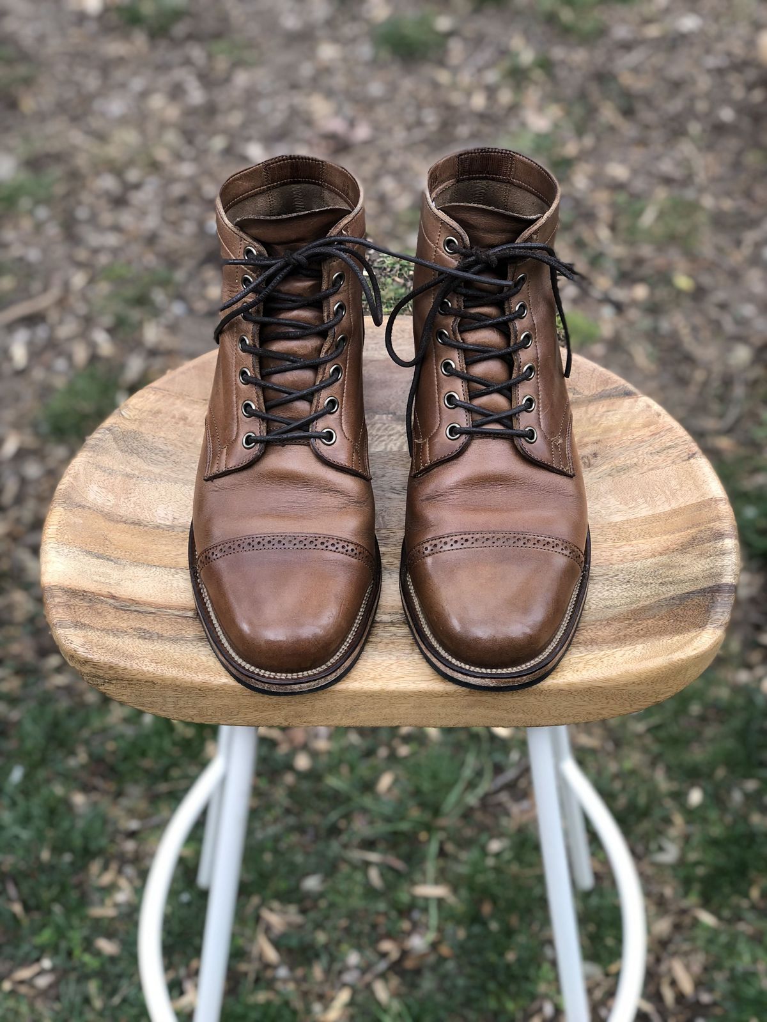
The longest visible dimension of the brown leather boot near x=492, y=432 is 31 centimeters.
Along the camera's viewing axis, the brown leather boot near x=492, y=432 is 84 centimeters out.
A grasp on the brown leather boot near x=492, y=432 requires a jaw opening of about 9 centimeters.
